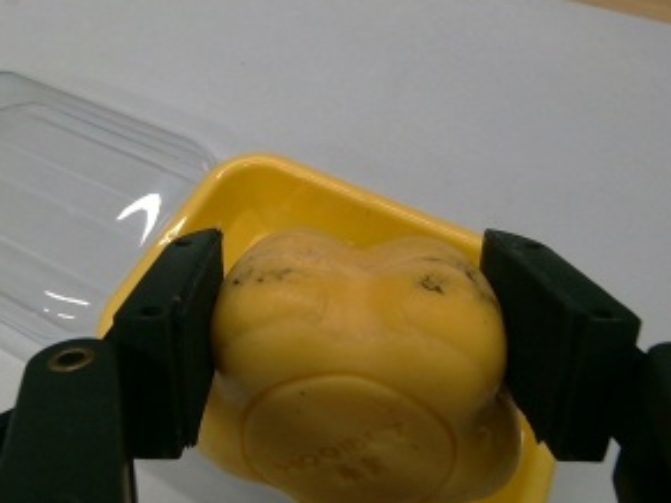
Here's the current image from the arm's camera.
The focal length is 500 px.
Along the viewing direction, how far away is the surface at 326,44, in m?
approx. 0.259 meters
Is the surface at 141,31 nearer to the camera than the surface at 127,326, or the other way round?
the surface at 127,326
Camera-to-surface at 420,453 range, in m?
approx. 0.079 meters
Depth estimate for the surface at 662,458, please. In m, please.
approx. 0.065 meters
camera to the surface at 644,268 distance pls
In m, please.
approx. 0.197 meters
how far apart the surface at 420,453 and the surface at 326,44
In m, please.
approx. 0.228 meters
